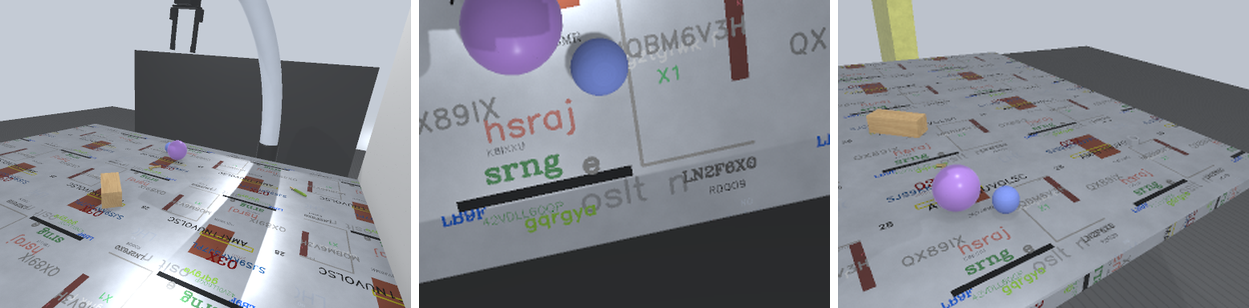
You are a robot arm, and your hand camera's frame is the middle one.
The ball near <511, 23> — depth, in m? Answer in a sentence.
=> The camera sees the ball near <511, 23> at a depth of 0.39 m.
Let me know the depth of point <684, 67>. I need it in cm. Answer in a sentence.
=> In this image, the depth of point <684, 67> is roughly 50 cm.
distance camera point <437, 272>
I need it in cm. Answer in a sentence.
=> The z-distance from the camera to point <437, 272> is 52 cm.
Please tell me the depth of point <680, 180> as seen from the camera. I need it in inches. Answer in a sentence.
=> The depth of point <680, 180> is 21 in.
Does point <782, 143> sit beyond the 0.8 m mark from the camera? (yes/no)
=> No
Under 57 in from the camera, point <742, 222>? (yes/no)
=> Yes
